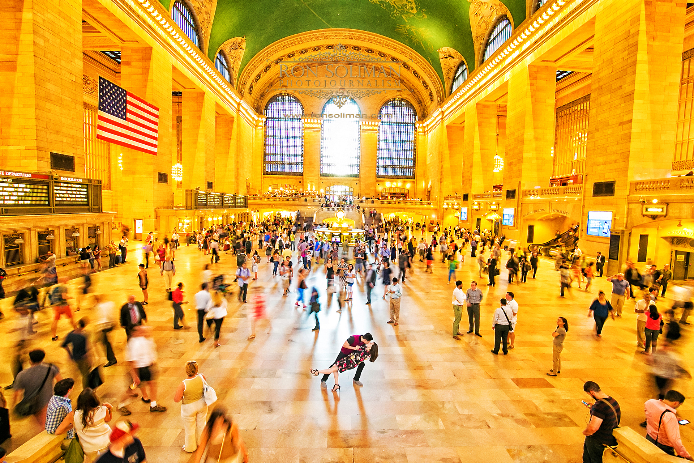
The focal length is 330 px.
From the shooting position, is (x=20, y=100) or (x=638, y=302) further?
(x=20, y=100)

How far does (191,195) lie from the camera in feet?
72.0

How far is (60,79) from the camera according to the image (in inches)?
495

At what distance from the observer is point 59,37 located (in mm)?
12477

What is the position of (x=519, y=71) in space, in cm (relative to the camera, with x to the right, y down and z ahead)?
(1079, -998, 2086)

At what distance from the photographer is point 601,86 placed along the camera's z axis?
14.0 m

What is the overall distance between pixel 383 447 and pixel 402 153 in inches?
1820

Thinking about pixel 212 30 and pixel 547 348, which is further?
pixel 212 30

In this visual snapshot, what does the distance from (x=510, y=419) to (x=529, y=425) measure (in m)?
0.21

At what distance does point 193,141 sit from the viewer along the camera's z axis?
26.3 meters

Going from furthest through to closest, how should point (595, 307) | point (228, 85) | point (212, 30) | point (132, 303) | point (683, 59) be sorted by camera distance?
point (228, 85) → point (212, 30) → point (683, 59) → point (595, 307) → point (132, 303)

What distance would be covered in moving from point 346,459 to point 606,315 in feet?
20.0

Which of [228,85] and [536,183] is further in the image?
[228,85]

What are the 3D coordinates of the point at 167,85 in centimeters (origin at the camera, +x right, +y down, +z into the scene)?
(-1094, -891, 2038)

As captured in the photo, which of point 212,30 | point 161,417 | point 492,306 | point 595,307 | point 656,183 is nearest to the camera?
point 161,417

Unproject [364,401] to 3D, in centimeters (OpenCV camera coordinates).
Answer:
(25, 234, 458)

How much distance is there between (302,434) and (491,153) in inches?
1139

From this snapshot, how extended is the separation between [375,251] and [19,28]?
15.1 metres

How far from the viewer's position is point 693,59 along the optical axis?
16719 millimetres

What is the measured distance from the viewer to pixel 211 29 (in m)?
25.5

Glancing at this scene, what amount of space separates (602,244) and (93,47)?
1116 inches

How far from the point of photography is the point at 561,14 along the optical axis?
16.7 metres

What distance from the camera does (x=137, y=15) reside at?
1705 cm
